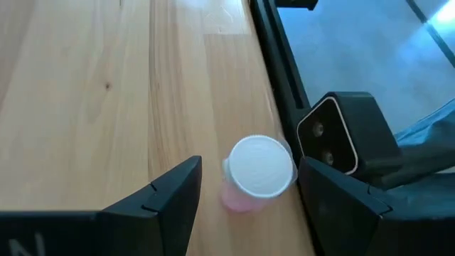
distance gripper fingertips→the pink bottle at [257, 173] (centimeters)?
1.6 centimeters
